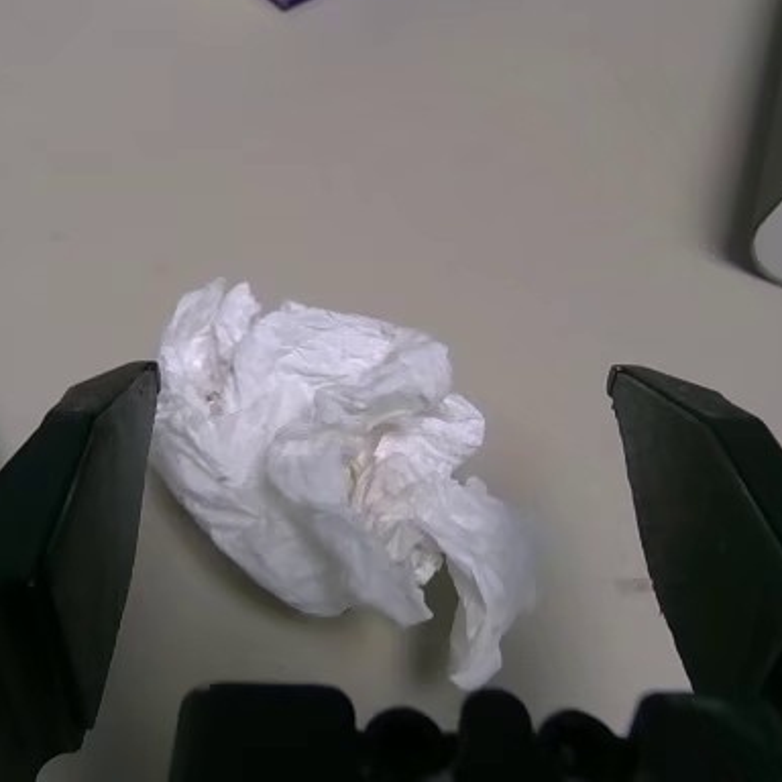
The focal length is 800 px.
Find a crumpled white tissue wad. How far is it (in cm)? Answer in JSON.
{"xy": [341, 469], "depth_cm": 14.5}
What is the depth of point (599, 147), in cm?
24.4
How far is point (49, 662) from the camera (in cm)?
8.0
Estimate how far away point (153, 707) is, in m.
0.15
